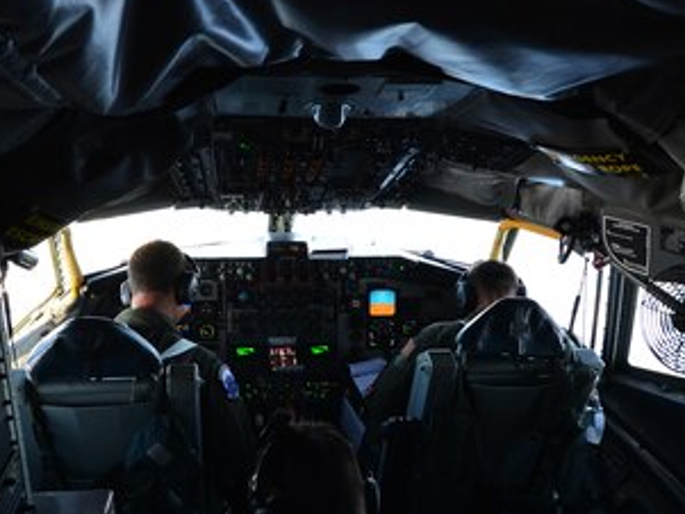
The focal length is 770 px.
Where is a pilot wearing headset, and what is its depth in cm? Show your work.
Pixel: (158, 328)
Edges: (139, 246), (242, 499)
Span in the image = sqrt((242 - 139)^2 + (499 - 246)^2) = 273 px
Physical span ≈ 92.1 cm
Depth = focal length * physical span / span in the image = 770 * 92.1 / 273 = 259.8 cm
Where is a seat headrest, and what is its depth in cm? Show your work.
Pixel: (94, 353)
Edges: (32, 355), (155, 351)
Span in the image = sqrt((155 - 32)^2 + (355 - 351)^2) = 123 px
Physical span ≈ 34.9 cm
Depth = focal length * physical span / span in the image = 770 * 34.9 / 123 = 218.5 cm
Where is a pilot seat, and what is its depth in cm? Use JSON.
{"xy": [490, 444], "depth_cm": 252.5}
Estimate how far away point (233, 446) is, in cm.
242.7
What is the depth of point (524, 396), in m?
2.458
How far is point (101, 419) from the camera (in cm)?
222.4
